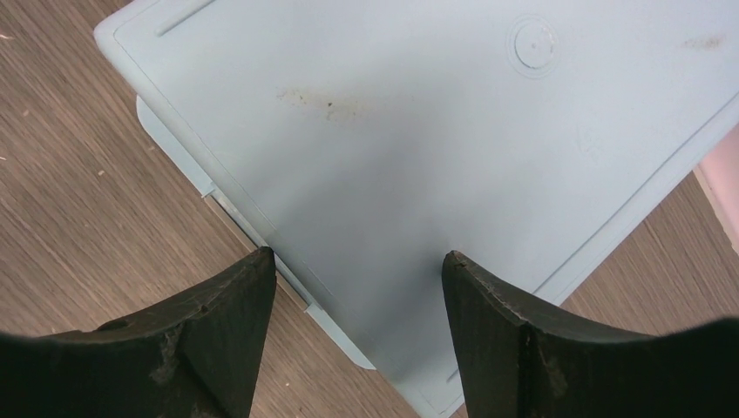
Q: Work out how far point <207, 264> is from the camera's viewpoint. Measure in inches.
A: 8
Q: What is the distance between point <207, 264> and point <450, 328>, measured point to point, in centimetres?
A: 14
